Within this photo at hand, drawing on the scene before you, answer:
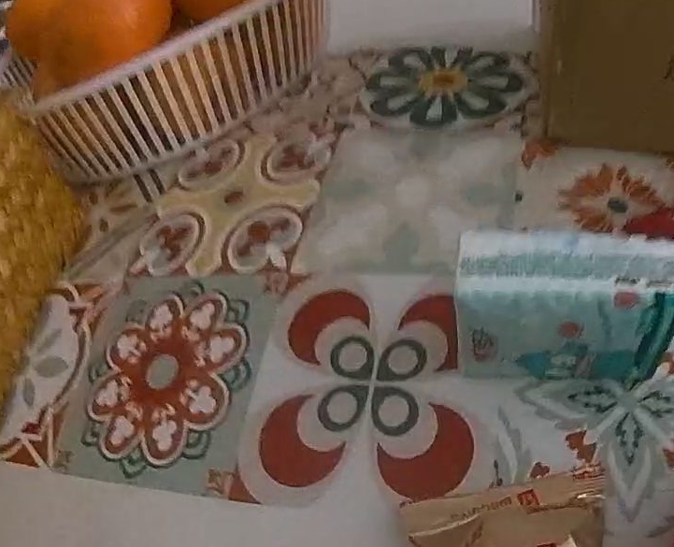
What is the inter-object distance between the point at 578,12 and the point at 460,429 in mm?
176

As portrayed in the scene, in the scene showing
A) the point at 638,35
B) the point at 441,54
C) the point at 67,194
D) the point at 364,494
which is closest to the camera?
the point at 364,494

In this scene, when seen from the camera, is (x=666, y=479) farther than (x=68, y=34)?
No

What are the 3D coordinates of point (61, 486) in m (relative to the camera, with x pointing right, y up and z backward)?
(-0.123, -0.080, -0.215)

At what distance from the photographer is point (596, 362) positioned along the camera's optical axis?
0.174 meters

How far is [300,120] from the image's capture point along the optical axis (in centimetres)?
32.8

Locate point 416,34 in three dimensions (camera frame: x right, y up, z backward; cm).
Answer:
(4.4, 16.8, -37.4)

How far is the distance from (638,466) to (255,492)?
135 mm

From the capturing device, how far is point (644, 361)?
171 mm

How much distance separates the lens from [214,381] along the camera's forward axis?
22.7cm

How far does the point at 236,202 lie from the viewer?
293mm

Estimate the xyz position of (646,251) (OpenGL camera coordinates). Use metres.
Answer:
(0.092, 0.011, -0.157)

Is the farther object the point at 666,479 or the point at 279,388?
the point at 279,388

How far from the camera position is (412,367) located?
20.9 cm

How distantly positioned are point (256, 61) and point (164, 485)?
225 millimetres

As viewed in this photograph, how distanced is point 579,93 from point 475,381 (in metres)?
0.143

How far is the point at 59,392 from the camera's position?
24.7 cm

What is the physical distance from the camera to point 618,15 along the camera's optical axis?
8.00 inches

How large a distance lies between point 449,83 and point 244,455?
23.6cm

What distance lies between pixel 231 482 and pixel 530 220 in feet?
0.539

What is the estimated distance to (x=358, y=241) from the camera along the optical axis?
0.255 meters

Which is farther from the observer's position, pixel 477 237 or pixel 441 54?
pixel 441 54

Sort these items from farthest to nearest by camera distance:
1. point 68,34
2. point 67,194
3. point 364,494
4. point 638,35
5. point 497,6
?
point 497,6 > point 67,194 > point 68,34 > point 638,35 > point 364,494
